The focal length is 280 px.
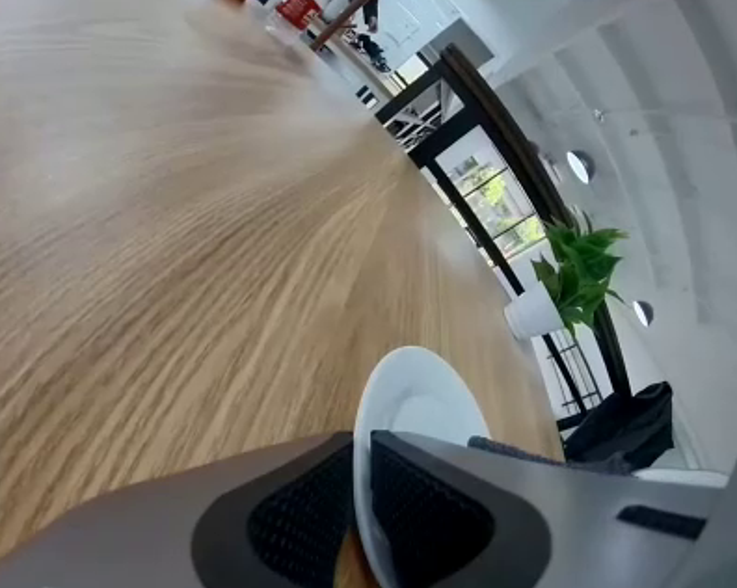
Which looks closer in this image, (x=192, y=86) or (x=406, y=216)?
(x=192, y=86)

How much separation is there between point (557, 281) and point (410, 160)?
0.379 metres

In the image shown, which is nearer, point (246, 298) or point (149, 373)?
point (149, 373)

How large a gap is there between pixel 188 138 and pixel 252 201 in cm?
4.9

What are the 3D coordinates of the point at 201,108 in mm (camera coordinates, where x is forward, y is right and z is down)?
(140, -101, -114)

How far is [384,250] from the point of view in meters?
0.235

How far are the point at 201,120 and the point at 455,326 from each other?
0.271 m

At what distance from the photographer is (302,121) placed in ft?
0.790

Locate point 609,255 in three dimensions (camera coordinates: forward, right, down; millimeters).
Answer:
(431, 446, -73)

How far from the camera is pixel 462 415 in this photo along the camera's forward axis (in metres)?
0.160

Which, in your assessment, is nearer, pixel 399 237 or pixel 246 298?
pixel 246 298

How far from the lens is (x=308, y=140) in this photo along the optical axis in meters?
0.230

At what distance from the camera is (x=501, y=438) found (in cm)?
24.4

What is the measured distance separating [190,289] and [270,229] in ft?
0.193

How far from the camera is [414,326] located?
20.9 cm

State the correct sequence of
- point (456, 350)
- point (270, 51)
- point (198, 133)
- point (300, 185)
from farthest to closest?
point (270, 51), point (456, 350), point (300, 185), point (198, 133)

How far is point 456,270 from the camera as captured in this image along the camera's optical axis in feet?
1.301

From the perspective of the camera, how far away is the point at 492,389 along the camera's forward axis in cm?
27.9

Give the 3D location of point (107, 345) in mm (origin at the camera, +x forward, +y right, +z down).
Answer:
(62, -74, 14)

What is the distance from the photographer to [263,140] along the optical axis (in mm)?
175

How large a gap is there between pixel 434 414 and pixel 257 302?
0.374 feet

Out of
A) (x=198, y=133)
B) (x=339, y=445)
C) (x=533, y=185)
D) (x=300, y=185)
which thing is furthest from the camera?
(x=533, y=185)

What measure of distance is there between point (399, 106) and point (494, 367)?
2.225ft
